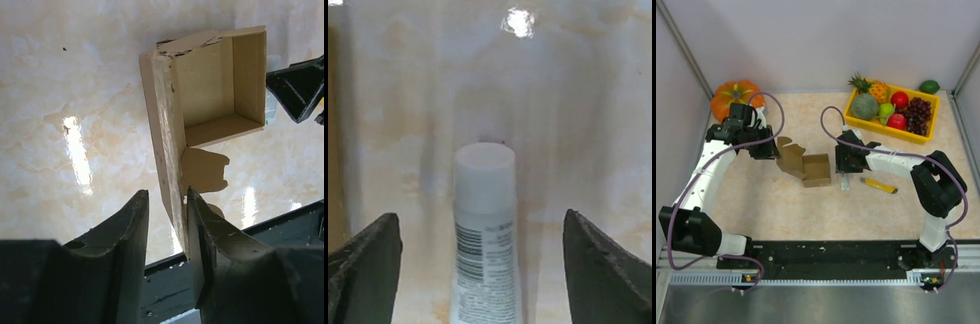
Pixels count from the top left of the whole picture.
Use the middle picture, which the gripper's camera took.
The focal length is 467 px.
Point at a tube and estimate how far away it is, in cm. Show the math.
Position in the image: (488, 258)
Opposite edges: (455, 257), (517, 257)
Apparent size = 517 - 455 = 62 px
Real size ≈ 2.2 cm
Distance from the camera = focal length · real size / apparent size = 467 · 2.2 / 62 = 16.6 cm
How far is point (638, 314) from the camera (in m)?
0.075
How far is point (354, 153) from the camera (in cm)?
17.0
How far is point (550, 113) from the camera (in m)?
0.153
